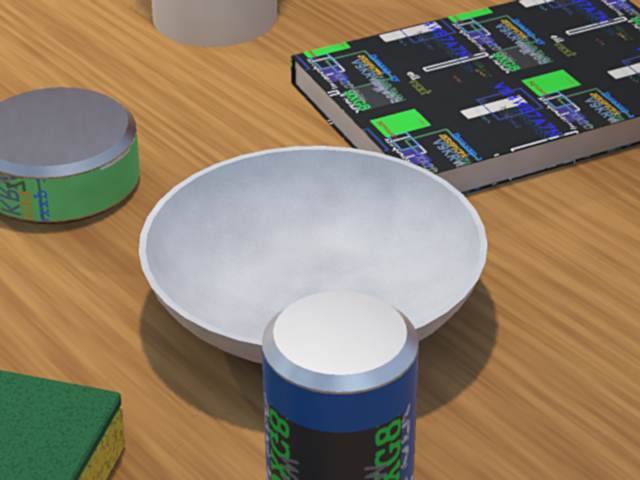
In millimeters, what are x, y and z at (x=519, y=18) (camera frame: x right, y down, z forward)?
(117, -130, 991)

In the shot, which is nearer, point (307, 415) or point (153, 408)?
point (307, 415)

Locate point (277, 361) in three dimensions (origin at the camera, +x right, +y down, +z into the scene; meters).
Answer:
(-0.014, 0.040, 0.561)

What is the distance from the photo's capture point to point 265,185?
84.0 centimetres

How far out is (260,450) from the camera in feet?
2.360

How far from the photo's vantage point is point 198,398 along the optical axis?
29.40 inches

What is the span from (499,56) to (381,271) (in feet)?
0.646

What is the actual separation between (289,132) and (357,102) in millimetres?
42

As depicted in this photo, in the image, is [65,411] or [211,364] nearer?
[65,411]

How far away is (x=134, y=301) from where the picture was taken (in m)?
0.804

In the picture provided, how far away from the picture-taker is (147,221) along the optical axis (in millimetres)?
790

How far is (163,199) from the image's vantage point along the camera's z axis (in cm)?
80.5

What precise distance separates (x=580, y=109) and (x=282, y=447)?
0.390 m

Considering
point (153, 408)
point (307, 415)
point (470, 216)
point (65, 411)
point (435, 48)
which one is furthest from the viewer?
point (435, 48)

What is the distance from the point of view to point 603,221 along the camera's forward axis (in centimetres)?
85.6

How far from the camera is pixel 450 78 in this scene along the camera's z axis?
0.935 metres

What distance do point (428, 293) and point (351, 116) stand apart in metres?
0.148

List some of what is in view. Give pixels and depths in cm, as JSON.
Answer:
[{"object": "can", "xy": [65, 155], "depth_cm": 84.4}]
